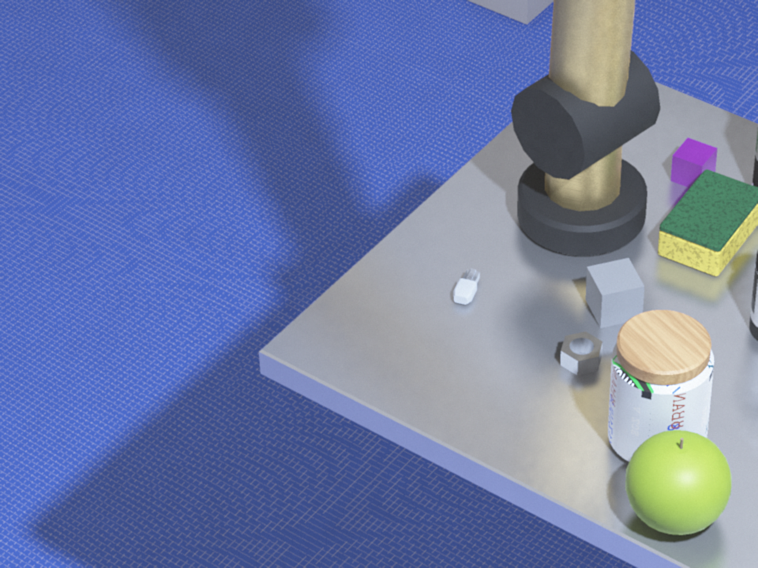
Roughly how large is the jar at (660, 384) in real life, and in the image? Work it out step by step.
Real span ~ 9.7 cm
Endpoints: (658, 432), (665, 310)
Apparent span = sqrt((665 - 658)**2 + (432 - 310)**2) = 122 px
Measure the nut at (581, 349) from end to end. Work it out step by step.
Real span ~ 3.7 cm
Endpoints: (581, 332), (581, 374)
Apparent span = 374 - 332 = 42 px
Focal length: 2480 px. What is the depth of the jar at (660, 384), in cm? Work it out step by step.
Distance from the camera = focal length * real span / apparent span = 2480 * 9.7 / 122 = 197.2 cm
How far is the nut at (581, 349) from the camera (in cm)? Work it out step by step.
Distance from the camera = focal length * real span / apparent span = 2480 * 3.7 / 42 = 218.5 cm
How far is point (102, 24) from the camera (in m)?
3.574
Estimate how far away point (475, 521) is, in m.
2.846
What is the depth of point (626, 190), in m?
2.195
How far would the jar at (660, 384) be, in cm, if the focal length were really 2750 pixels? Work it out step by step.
Distance from the camera = focal length * real span / apparent span = 2750 * 9.7 / 122 = 218.6 cm
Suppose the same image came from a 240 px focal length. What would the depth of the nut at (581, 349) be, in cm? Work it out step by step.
Distance from the camera = focal length * real span / apparent span = 240 * 3.7 / 42 = 21.1 cm
